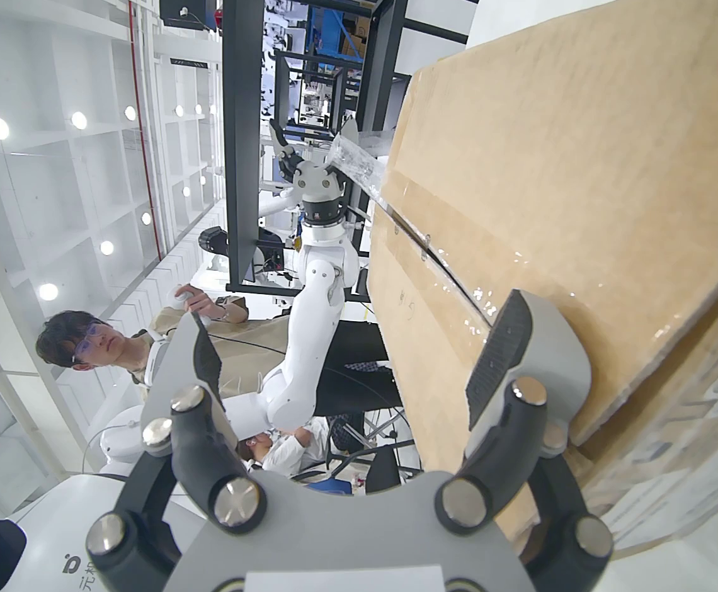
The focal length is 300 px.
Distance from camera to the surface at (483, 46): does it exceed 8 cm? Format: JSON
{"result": true}
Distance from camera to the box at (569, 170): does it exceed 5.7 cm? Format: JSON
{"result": true}
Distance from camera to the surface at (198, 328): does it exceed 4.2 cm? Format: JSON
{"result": true}
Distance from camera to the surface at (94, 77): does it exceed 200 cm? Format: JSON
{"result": true}
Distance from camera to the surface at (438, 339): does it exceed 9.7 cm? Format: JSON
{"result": true}
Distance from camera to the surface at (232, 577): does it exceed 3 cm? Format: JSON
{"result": true}
